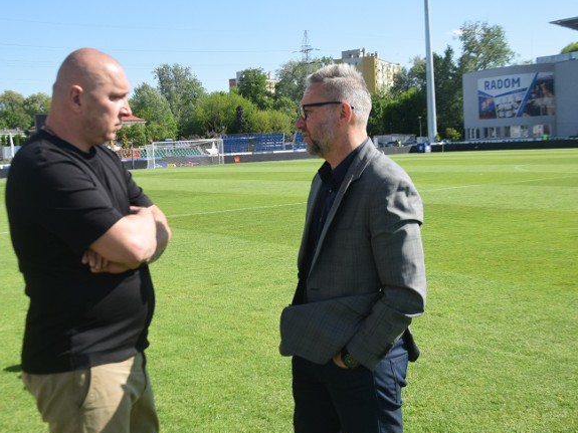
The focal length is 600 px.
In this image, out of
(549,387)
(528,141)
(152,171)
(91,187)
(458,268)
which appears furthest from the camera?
(528,141)

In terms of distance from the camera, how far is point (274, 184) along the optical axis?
23.6 meters

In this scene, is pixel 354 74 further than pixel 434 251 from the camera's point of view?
No

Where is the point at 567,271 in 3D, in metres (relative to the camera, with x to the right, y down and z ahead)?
(3.39, 0.67, 7.60)

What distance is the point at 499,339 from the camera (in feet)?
17.4

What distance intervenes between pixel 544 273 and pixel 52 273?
6.70 m

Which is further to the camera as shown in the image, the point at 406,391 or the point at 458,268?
the point at 458,268

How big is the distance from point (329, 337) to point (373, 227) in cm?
47

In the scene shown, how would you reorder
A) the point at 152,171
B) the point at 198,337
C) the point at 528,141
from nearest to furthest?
the point at 198,337, the point at 152,171, the point at 528,141

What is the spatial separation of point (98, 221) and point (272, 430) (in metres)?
2.27

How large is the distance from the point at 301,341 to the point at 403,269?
1.75 feet

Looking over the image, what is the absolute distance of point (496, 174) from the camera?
23369mm

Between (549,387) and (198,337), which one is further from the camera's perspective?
(198,337)

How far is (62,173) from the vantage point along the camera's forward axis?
6.82 feet

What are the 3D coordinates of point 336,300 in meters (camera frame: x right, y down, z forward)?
(0.19, 0.34, 2.48)

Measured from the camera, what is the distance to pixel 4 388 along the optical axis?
15.2 feet

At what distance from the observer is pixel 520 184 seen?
18.9 meters

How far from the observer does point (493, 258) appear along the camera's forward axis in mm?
8494

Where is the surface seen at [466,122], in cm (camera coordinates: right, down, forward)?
(2164, -1157, 7488)

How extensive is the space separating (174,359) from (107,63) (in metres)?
3.41

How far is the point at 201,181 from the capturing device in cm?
2823

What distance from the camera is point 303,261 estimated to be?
109 inches

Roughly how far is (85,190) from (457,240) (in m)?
8.53
